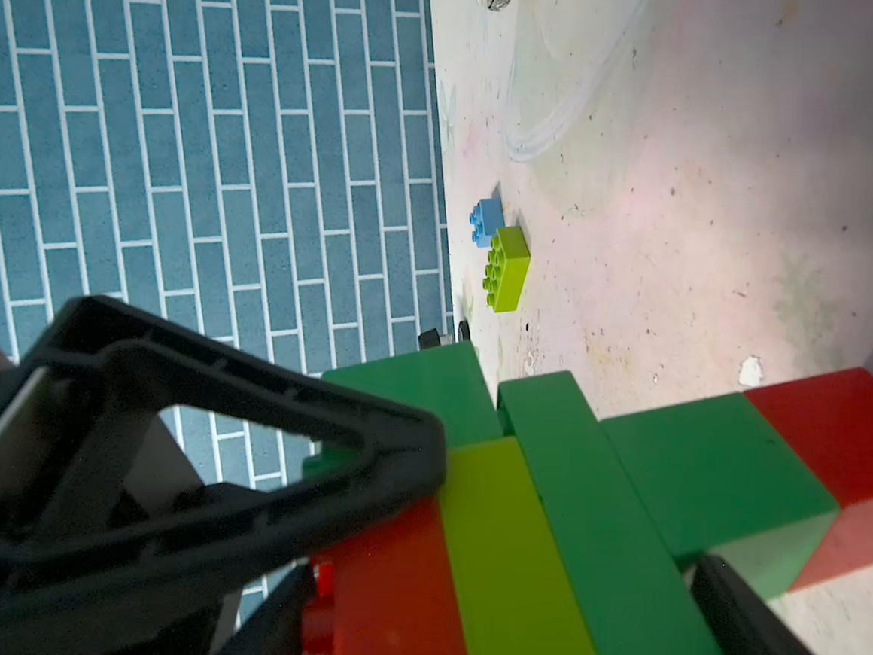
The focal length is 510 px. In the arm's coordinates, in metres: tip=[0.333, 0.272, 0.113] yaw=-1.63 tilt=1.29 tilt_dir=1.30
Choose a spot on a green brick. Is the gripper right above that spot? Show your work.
Green brick: pixel (652, 638)
Spot straight below the gripper: (501, 577)
Gap right in the picture ≈ 0.024 m
Gap up in the picture ≈ 0.006 m, after correcting for the viewing angle (in raw pixels, the point is below the landing spot)
Picture right, in the arm's axes = (cos(yaw), sin(yaw)) = (cos(-1.63), sin(-1.63)) = (-0.059, -0.998)
Picture up, in the arm's axes = (-sin(yaw), cos(yaw)) = (0.998, -0.059)
Move = gap right × picture right + gap up × picture up = 0.024 × (-0.059, -0.998) + 0.006 × (0.998, -0.059) = (0.005, -0.024) m
New position = tip + move = (0.333, 0.272) + (0.005, -0.024) = (0.338, 0.248) m
Length of the move = √(0.005² + (-0.024)²) = 0.025 m
Lined up (within 0.02 m)? 0.025 ≥ 0.02, so no
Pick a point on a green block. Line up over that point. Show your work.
Green block: pixel (733, 497)
Spot straight below the gripper: (501, 577)
Gap right in the picture ≈ 0.005 m
Gap up in the picture ≈ 0.011 m
Picture right, in the arm's axes = (cos(yaw), sin(yaw)) = (cos(-1.63), sin(-1.63)) = (-0.059, -0.998)
Picture up, in the arm's axes = (-sin(yaw), cos(yaw)) = (0.998, -0.059)
Move = gap right × picture right + gap up × picture up = 0.005 × (-0.059, -0.998) + 0.011 × (0.998, -0.059) = (0.011, -0.006) m
New position = tip + move = (0.333, 0.272) + (0.011, -0.006) = (0.344, 0.266) m
Length of the move = √(0.011² + (-0.006)²) = 0.013 m
Already lined up (within 0.02 m)? 0.013 < 0.02, so yes
